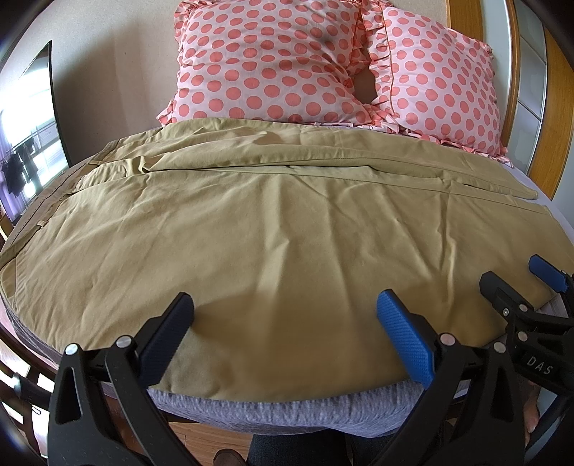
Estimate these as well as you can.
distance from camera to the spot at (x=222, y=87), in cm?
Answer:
32.3 cm
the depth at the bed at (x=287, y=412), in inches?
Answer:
2.8 in
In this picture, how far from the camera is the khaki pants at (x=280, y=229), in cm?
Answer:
15.1 cm
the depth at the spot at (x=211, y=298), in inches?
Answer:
4.4 in
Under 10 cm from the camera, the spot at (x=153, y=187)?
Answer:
no
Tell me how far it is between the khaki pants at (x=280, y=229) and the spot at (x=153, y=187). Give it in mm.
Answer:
150 mm
